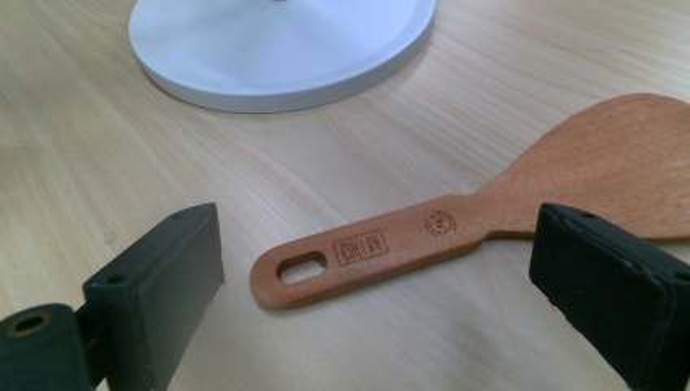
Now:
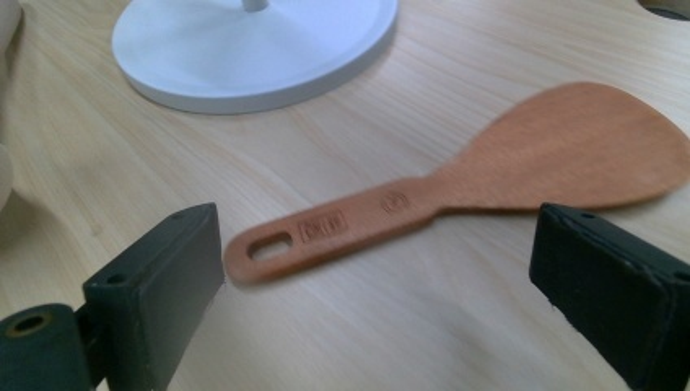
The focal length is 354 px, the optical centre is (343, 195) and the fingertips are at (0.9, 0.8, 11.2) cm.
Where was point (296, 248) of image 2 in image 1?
[331, 270]
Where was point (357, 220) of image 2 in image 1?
[398, 242]
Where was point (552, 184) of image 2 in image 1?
[615, 210]
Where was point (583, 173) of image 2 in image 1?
[650, 198]
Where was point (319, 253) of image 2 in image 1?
[357, 277]
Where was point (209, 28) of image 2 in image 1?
[229, 20]
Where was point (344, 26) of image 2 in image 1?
[377, 22]
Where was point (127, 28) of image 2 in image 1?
[146, 15]
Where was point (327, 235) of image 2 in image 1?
[366, 257]
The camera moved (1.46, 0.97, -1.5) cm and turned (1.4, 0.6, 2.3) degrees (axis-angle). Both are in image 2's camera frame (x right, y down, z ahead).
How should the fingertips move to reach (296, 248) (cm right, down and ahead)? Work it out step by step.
Same point in image 1: (331, 270)
Lens distortion: small
With the camera's turn undone = (331, 270) rotated by (-1.4, -0.6, -2.3) degrees = (330, 280)
Parallax in x = 330 - 296 = 34 px
Pixels from centre = 330 - 343 = -13 px
Depth = (focal length * move right - pixels from centre * move ahead) / parallax = (354 * 1.46 - (-13) * (-1.5)) / 34 = (516.84 - 19.5) / 34 = 497.34 / 34 = 14.6 cm
Right of the camera = (x - centre x) * depth / focal length = (296 - 343) * 14.6 / 354 = -1.9 cm
Down from the camera = (y - centre y) * depth / focal length = (248 - 195) * 14.6 / 354 = 2.2 cm
Offset = (right, down, depth) - fingertips = (-1.9, 2.2, 14.6) - (0.9, 0.8, 11.2) = (-2.8, 1.4, 3.4) cm
Between the fingers? no
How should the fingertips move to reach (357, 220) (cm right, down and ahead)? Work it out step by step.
Same point in image 1: (398, 242)
Lens distortion: small
With the camera's turn undone = (398, 242) rotated by (-1.4, -0.6, -2.3) degrees = (396, 249)
Parallax in x = 396 - 357 = 39 px
Pixels from centre = 396 - 343 = 53 px
Depth = (focal length * move right - pixels from centre * move ahead) / parallax = (354 * 1.46 - 53 * (-1.5)) / 39 = (516.84 - (-79.5)) / 39 = 596.34 / 39 = 15.3 cm
Right of the camera = (x - centre x) * depth / focal length = (357 - 343) * 15.3 / 354 = 0.6 cm
Down from the camera = (y - centre y) * depth / focal length = (220 - 195) * 15.3 / 354 = 1.1 cm
Offset = (right, down, depth) - fingertips = (0.6, 1.1, 15.3) - (0.9, 0.8, 11.2) = (-0.3, 0.3, 4.1) cm
Between the fingers? no
